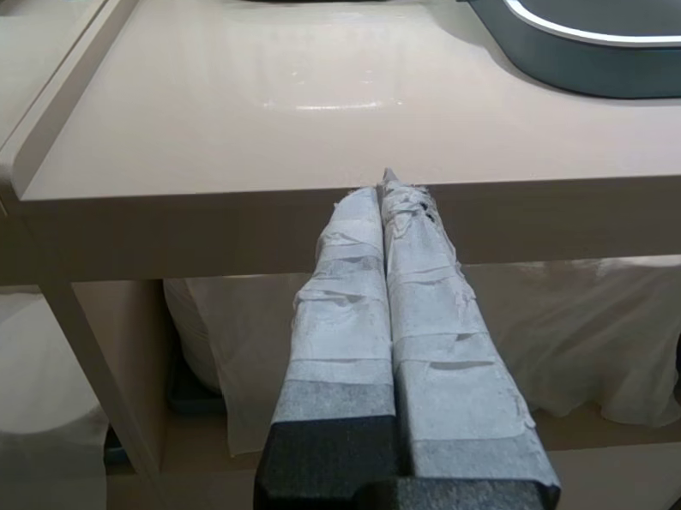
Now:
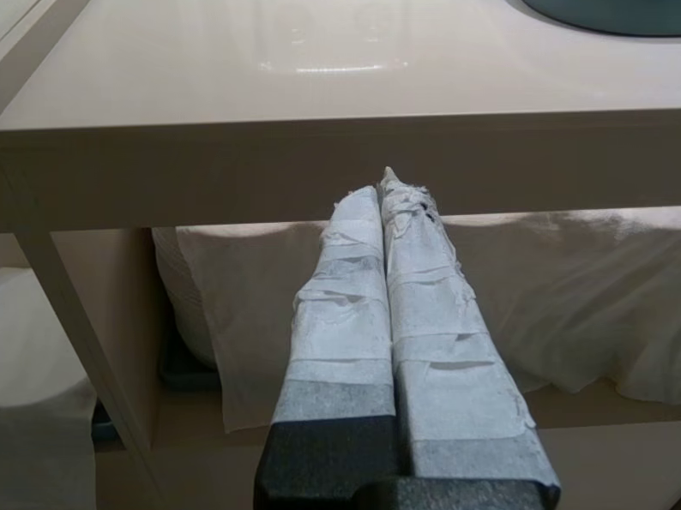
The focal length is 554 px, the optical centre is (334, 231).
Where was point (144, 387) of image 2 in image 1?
[153, 414]
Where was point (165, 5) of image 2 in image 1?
[174, 63]
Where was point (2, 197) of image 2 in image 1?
[29, 256]
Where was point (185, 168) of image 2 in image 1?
[197, 230]
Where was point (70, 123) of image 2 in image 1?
[94, 192]
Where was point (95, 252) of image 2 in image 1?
[110, 294]
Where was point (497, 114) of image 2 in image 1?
[480, 183]
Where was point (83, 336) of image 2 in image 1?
[99, 372]
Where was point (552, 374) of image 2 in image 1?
[540, 399]
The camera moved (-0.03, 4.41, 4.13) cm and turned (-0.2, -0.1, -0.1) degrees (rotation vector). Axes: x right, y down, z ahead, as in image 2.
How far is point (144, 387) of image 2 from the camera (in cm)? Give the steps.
Match in image 1: (153, 414)
Lens distortion: small
Corrected for the turn = (153, 414) rotated by (0.2, 0.1, 0.1) degrees = (154, 411)
Disparity in y = 411 - 387 = 24 px
Pixels from centre = 411 - 231 = 180 px
Depth = (focal length * move down - pixels from centre * move ahead) / disparity = (554 * 4.41 - 180 * 4.13) / 24 = (2443.14 - 743.4) / 24 = 1699.74 / 24 = 70.8 cm
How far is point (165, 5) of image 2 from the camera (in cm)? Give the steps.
Match in image 1: (174, 63)
Lens distortion: small
Corrected for the turn = (174, 63) rotated by (0.2, 0.1, 0.1) degrees = (175, 61)
Disparity in y = 61 - 5 = 56 px
Pixels from centre = 61 - 231 = -170 px
Depth = (focal length * move down - pixels from centre * move ahead) / disparity = (554 * 4.41 - (-170) * 4.13) / 56 = (2443.14 - (-702.1)) / 56 = 3145.24 / 56 = 56.2 cm
